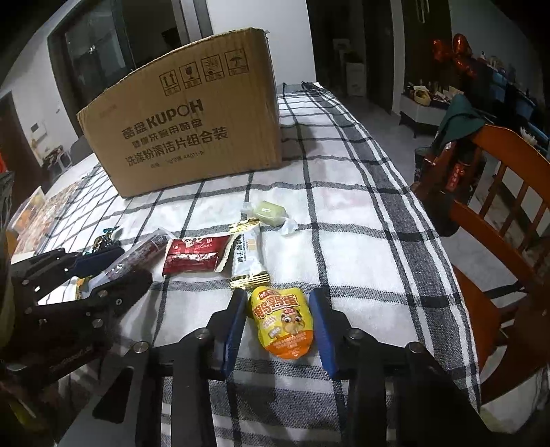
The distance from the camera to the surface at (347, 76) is 243.5 cm.
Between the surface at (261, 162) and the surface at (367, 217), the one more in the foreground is the surface at (367, 217).
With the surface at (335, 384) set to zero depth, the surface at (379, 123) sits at 182.4 cm.
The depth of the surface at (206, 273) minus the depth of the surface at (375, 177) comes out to -4.2 cm.
